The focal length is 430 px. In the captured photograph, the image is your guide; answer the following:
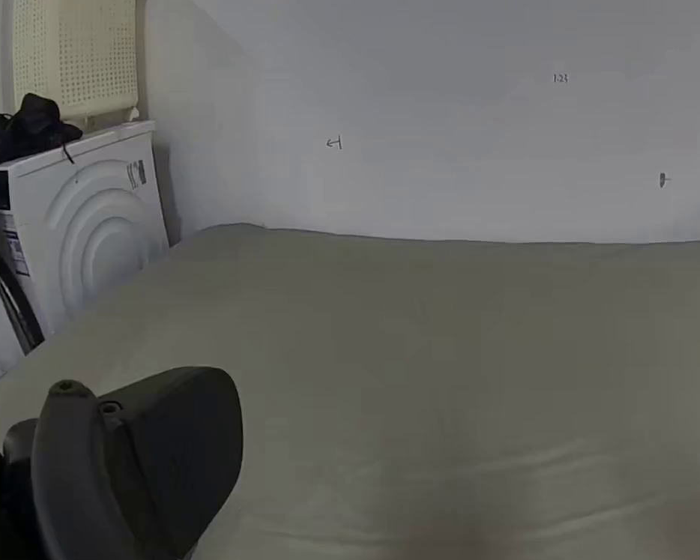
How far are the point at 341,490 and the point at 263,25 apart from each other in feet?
3.838

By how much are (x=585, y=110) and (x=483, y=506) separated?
997 mm

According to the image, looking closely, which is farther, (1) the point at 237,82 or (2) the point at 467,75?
(1) the point at 237,82

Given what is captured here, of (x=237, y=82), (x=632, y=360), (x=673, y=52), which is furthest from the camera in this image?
(x=237, y=82)

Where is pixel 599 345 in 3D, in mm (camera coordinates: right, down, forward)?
(431, 136, 669)

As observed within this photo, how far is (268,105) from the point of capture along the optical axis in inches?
47.41

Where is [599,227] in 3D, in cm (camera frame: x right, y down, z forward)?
(72.3, -13.3, 108.5)

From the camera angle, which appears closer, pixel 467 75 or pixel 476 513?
pixel 476 513

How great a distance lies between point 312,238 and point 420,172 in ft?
1.207

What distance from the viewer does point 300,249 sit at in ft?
3.873

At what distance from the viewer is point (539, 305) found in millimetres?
814

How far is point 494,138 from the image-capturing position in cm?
105.6

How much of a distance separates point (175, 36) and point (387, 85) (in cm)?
74.6

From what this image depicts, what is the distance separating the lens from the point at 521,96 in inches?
38.62

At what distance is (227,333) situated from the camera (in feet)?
2.726

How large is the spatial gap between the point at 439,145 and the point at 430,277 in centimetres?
38.9

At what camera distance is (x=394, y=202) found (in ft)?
4.028

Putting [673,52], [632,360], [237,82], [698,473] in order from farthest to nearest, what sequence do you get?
[237,82]
[673,52]
[632,360]
[698,473]

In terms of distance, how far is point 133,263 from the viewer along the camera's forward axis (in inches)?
48.58

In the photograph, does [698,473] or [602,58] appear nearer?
[698,473]

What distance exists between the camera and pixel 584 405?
555 millimetres

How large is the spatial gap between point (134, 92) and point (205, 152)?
0.319 m

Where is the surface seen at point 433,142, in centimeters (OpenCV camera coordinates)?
(22.3, -37.6, 111.2)
